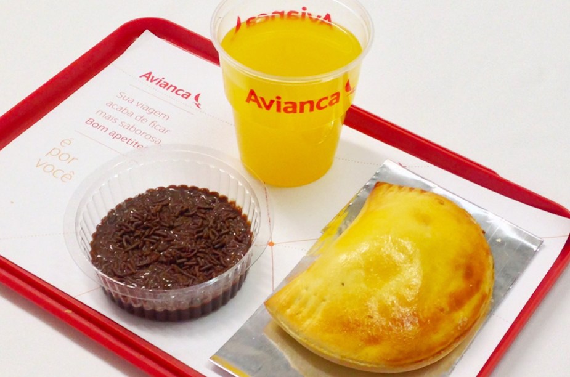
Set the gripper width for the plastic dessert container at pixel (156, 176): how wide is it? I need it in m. 0.088 metres
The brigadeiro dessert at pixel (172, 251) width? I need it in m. 0.066 metres
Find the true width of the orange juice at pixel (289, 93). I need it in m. 0.054 metres
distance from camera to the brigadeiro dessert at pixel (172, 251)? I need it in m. 0.389 metres
